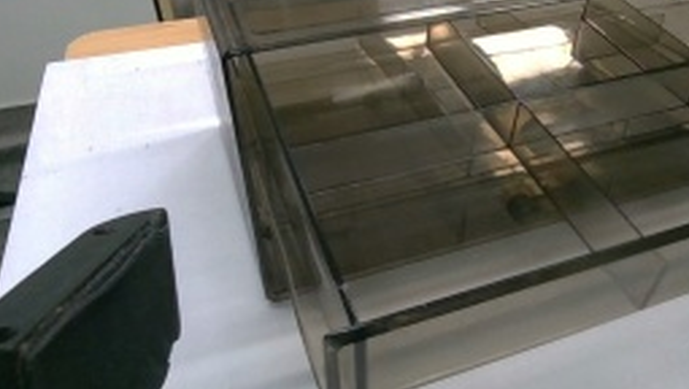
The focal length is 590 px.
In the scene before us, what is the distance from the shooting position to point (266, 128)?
0.168m

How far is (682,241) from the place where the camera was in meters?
0.123

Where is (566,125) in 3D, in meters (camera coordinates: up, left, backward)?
(0.026, -0.085, -0.221)

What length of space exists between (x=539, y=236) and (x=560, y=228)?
1.2cm

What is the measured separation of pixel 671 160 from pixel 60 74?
13.88 inches

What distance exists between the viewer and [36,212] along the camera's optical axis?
276 mm

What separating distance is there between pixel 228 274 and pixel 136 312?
6.49 inches

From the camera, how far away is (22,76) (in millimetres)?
1340

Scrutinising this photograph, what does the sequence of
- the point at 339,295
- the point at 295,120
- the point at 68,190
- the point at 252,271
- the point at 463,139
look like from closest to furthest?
the point at 339,295 < the point at 295,120 < the point at 463,139 < the point at 252,271 < the point at 68,190

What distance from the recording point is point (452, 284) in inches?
9.06

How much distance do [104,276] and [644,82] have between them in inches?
8.44

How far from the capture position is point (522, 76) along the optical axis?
201mm

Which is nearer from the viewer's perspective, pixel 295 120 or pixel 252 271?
pixel 295 120

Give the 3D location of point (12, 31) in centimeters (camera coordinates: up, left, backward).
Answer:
(34.7, 70.5, -127.8)

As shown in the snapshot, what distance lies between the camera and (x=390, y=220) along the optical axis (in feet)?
0.727

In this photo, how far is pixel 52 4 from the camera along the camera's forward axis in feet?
4.169

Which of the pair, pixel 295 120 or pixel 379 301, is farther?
pixel 379 301

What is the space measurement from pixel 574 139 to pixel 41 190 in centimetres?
24.5

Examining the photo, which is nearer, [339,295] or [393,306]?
[339,295]

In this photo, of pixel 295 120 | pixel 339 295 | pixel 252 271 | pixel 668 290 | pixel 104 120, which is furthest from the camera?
pixel 104 120

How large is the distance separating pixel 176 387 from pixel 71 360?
0.148 m

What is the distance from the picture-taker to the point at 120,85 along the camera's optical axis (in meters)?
0.364

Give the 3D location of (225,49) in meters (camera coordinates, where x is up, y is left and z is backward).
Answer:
(0.040, 0.033, -0.164)
